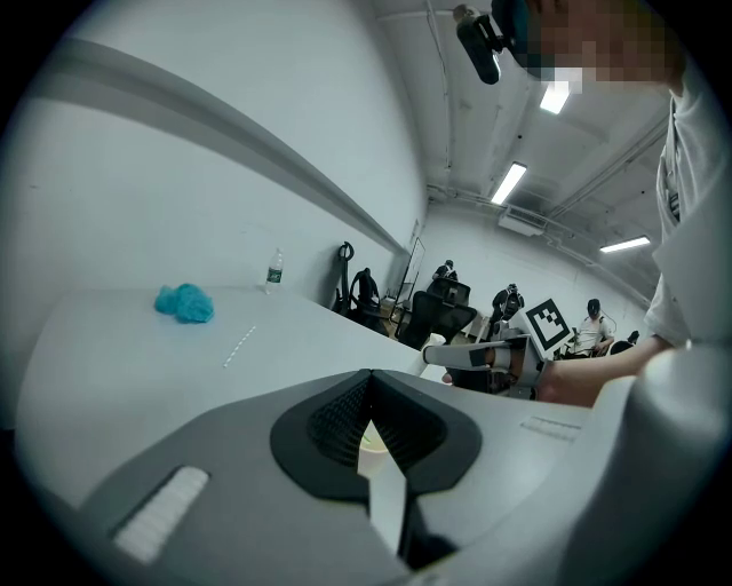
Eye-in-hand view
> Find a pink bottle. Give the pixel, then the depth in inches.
No pink bottle in view
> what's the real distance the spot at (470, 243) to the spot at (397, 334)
143.7 inches
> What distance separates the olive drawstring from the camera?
Not in this picture
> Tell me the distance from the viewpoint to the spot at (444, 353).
8.0 inches
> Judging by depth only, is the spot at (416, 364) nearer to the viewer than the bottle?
Yep
